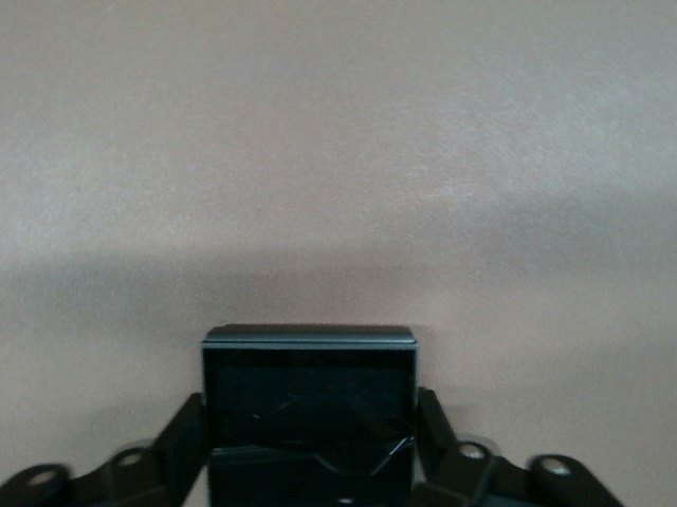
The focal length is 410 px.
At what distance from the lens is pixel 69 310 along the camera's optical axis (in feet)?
0.493

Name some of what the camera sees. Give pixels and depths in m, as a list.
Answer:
- phone [309, 407]: 0.134 m

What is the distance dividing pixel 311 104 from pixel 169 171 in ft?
0.184

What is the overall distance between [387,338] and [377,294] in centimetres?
1.9

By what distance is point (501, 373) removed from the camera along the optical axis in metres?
0.148

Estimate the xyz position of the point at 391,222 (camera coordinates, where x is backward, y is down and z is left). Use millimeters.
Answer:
(-145, -12, -18)

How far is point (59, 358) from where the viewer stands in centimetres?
15.2

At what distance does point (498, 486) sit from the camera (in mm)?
100

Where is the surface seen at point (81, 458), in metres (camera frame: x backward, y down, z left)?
(-0.154, 0.078, 0.099)

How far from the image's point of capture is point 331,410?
0.133 metres

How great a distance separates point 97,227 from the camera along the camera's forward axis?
0.148 meters

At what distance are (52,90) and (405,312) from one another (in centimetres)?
14.9

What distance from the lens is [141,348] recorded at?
0.151 meters

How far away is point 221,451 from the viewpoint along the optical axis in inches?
5.29

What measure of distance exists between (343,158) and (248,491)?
0.383ft
